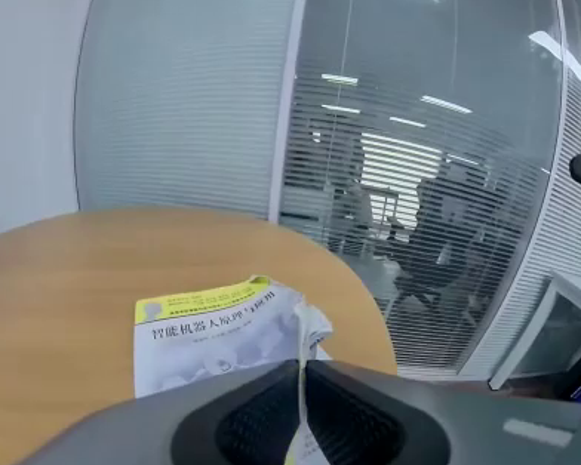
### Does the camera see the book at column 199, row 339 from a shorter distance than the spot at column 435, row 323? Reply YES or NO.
YES

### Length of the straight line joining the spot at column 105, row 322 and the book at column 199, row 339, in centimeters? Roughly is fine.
13 cm

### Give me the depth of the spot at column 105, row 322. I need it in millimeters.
212 mm

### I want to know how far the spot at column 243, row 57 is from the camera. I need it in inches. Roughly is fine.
27 in

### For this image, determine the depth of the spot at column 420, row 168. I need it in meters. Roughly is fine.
0.70 m

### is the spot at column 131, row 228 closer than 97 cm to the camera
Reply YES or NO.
YES

